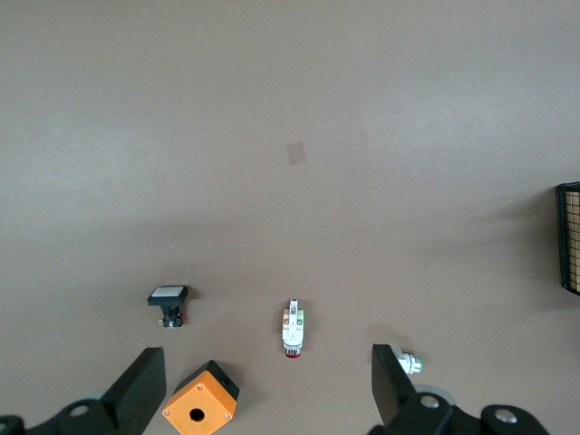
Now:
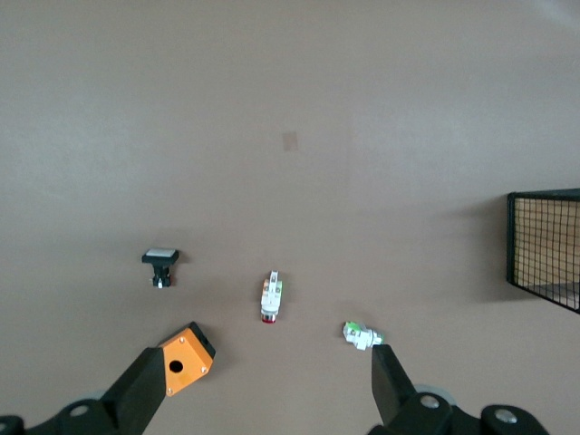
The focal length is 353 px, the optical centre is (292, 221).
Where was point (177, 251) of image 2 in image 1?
[185, 287]
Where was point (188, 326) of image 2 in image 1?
[206, 367]
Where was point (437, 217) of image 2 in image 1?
[474, 222]
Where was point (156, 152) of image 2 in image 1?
[149, 182]
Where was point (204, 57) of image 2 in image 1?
[189, 69]
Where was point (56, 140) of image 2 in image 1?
[42, 180]
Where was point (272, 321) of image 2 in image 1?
[296, 355]
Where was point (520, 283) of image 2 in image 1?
[578, 288]
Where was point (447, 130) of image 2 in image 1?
[478, 119]
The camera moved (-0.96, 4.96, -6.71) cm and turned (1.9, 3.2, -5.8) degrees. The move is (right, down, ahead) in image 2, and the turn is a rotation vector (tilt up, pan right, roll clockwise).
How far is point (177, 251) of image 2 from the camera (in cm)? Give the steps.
Match in image 1: (185, 287)
Lens distortion: small
Corrected for the turn = (185, 287) rotated by (-1.9, -3.2, 5.8) degrees = (155, 288)
Shift in y = 288 - 251 = 37 px
Pixels from centre = 288 - 221 = 67 px
Depth = (focal length * move down - pixels from centre * move ahead) / shift = (353 * 4.96 - 67 * (-6.71)) / 37 = (1750.88 - (-449.57)) / 37 = 2200.45 / 37 = 59.5 cm
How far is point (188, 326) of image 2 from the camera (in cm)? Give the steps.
Match in image 1: (206, 367)
Lens distortion: small
Corrected for the turn = (206, 367) rotated by (-1.9, -3.2, 5.8) degrees = (168, 373)
Shift in y = 373 - 326 = 47 px
Pixels from centre = 373 - 221 = 152 px
Depth = (focal length * move down - pixels from centre * move ahead) / shift = (353 * 4.96 - 152 * (-6.71)) / 47 = (1750.88 - (-1019.92)) / 47 = 2770.8 / 47 = 59.0 cm
